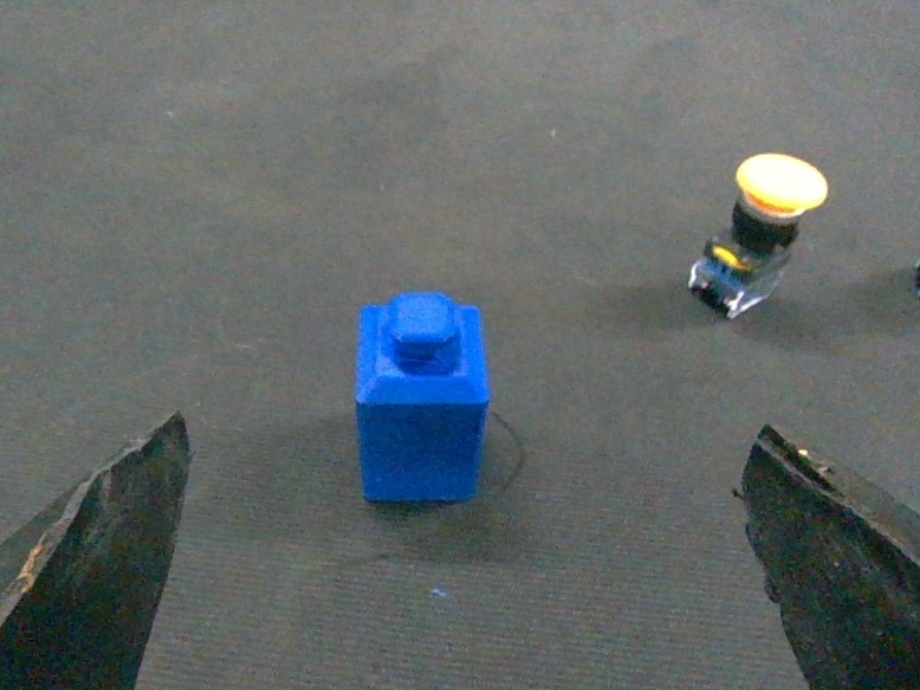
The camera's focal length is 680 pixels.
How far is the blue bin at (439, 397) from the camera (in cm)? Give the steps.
Real size ≈ 4.4 cm
Edge pixels: (356, 397), (487, 397)
Size in pixels = 487 − 356 = 131 px
Distance = focal length × real size / size in pixels = 680 × 4.4 / 131 = 22.8 cm
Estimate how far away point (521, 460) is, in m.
0.289
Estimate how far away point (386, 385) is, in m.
0.227
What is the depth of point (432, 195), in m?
0.426
